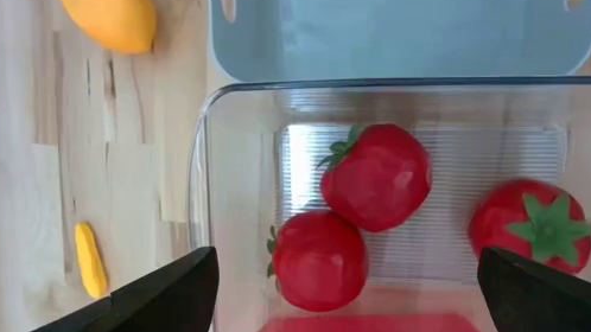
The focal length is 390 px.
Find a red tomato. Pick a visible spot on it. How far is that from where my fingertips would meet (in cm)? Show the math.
Where the fingertips would meet: at (349, 266), depth ~ 11.0 cm
Red tomato: at (376, 177), depth ~ 22.3 cm
Forward = object depth - fingertip depth = 22.3 - 11.0 = 11.3 cm
Right of the fingertips ~ 2.6 cm
Down from the fingertips ~ -3.2 cm
Distance = sqrt(forward**2 + right**2 + down**2) = sqrt(11.3**2 + 2.6**2 + (-3.2)**2) = 12.0 cm
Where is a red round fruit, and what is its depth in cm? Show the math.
Pixel: (318, 254)
Opposite edges: (319, 212), (319, 311)
Span in the image = 311 - 212 = 99 px
True span ~ 6.3 cm
Depth = focal length * true span / span in the image = 390 * 6.3 / 99 = 24.8 cm
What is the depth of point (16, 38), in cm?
31.1
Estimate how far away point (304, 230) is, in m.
0.240
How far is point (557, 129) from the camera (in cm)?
26.3
